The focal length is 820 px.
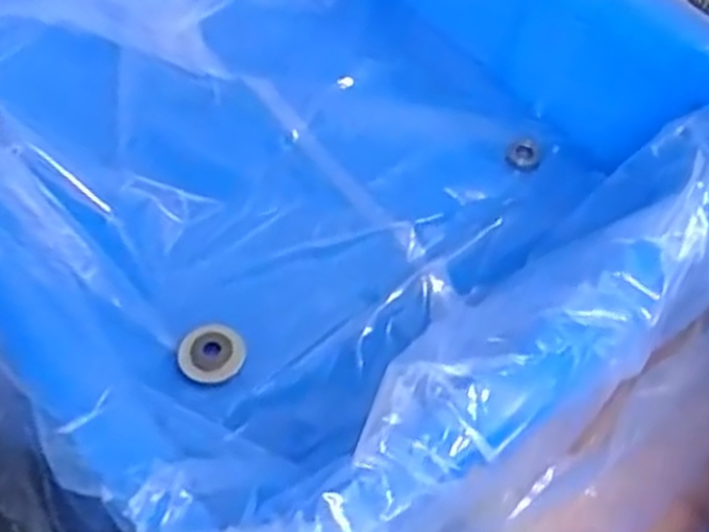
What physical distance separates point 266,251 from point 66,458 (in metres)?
0.175

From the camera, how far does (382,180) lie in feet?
1.421

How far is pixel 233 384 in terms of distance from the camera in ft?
1.234

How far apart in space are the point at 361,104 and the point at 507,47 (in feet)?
0.300

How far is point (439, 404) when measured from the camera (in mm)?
252

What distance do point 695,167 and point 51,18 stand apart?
1.204ft

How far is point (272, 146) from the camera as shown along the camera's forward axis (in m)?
0.439

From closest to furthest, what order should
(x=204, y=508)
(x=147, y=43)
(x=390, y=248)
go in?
(x=204, y=508) < (x=390, y=248) < (x=147, y=43)

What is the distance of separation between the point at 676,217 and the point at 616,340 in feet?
0.181

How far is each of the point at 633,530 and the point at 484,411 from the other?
13.0cm

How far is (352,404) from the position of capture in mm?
370

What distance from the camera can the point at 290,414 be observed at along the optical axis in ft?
1.208

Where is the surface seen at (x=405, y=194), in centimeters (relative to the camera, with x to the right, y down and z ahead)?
(2.7, -3.8, 42.9)

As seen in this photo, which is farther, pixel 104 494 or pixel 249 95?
pixel 249 95

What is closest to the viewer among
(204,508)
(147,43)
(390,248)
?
(204,508)

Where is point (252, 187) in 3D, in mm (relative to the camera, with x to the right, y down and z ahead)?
(-52, -41, 428)

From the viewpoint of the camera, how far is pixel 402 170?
436 mm

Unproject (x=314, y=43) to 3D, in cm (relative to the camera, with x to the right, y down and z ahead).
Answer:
(-2.4, -13.5, 49.3)

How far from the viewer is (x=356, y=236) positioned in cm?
41.5

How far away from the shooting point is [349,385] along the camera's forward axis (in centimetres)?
37.5

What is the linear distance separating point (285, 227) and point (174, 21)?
0.157 metres

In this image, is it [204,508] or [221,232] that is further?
[221,232]

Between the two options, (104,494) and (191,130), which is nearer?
(104,494)
